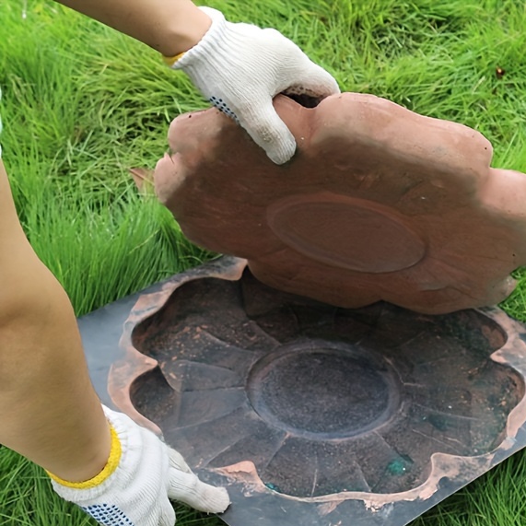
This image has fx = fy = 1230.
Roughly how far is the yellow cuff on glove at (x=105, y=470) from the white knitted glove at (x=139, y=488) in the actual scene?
Around 0.04 m.
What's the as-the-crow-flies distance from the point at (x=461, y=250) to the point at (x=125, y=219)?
Close to 0.48 m.
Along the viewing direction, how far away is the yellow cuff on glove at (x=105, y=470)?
1.05 m.
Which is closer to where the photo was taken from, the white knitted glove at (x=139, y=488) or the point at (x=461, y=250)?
The white knitted glove at (x=139, y=488), it seems.
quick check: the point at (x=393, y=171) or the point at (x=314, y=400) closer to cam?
The point at (x=393, y=171) is closer to the camera.
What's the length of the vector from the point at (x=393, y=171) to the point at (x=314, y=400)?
About 0.36 m apart.
